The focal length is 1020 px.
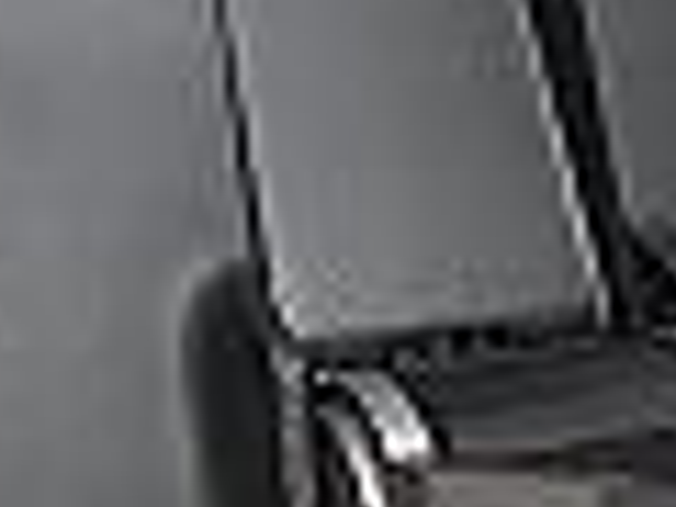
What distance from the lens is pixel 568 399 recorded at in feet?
1.250

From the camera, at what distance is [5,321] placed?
40.6 cm

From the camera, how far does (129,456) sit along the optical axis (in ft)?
1.326

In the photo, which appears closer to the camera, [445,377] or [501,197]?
[445,377]

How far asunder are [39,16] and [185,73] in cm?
6.3

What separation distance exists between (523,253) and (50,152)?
9.18 inches

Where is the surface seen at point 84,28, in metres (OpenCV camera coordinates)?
(-0.106, -0.095, 0.440)

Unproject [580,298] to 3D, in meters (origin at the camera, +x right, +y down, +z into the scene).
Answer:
(0.124, 0.023, 0.514)

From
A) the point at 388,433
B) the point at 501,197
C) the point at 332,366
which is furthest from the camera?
the point at 501,197

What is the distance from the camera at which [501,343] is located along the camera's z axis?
499mm

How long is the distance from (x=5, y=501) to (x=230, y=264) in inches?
4.92

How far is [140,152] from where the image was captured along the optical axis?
17.10 inches

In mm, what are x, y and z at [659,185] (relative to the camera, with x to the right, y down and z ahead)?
(165, -35, 514)

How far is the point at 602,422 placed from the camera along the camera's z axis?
37.6 cm

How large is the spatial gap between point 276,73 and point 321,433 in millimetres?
201

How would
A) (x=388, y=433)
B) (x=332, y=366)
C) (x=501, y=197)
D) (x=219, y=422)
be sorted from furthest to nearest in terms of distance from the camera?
(x=501, y=197), (x=332, y=366), (x=219, y=422), (x=388, y=433)

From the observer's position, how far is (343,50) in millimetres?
520

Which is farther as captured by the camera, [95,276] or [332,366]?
[332,366]

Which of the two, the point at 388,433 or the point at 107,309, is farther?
the point at 107,309

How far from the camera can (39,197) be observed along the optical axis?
1.374 ft

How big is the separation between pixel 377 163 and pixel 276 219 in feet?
0.202

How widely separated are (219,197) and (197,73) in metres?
0.057

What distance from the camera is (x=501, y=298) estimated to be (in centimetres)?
50.4
